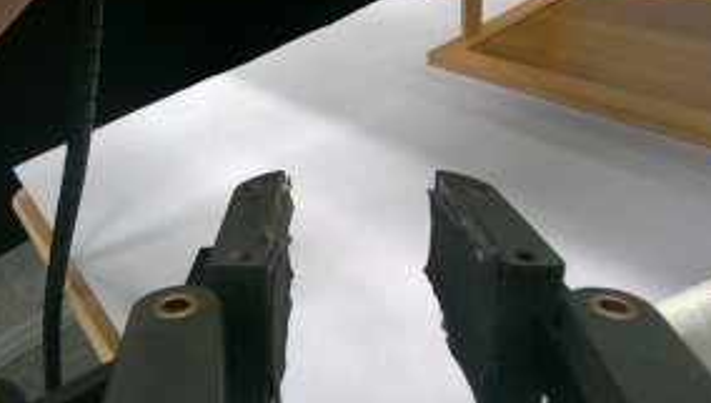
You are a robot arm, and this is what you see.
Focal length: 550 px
Q: How much distance lies between the spot at (622, 156) and the spot at (489, 206), point to point? Measure in m. Answer in JSON.
A: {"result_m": 0.259}
Q: How much distance lies between the spot at (111, 133) and the spot at (261, 216), point to point? Measure in m. Answer in JSON.
A: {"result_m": 0.387}
Q: How much distance lies between the spot at (381, 256) and the spot at (384, 306), point to point? Measure in m. Answer in JSON.
A: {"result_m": 0.033}
Q: Can you tell how far the spot at (622, 156) is from the camera? Measure in m. Answer in JSON.
A: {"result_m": 0.318}
Q: is the spot at (384, 306) nearer to camera compared to the spot at (261, 216)
Answer in JSON.
A: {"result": false}
Q: Which of the two, the spot at (489, 206) or the spot at (381, 256), is further from the camera? Answer in JSON.
A: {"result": "spot at (381, 256)"}
Q: Tell me which of the spot at (221, 173) and the spot at (111, 133) is more distant from the lens. Answer in JSON.
A: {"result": "spot at (111, 133)"}
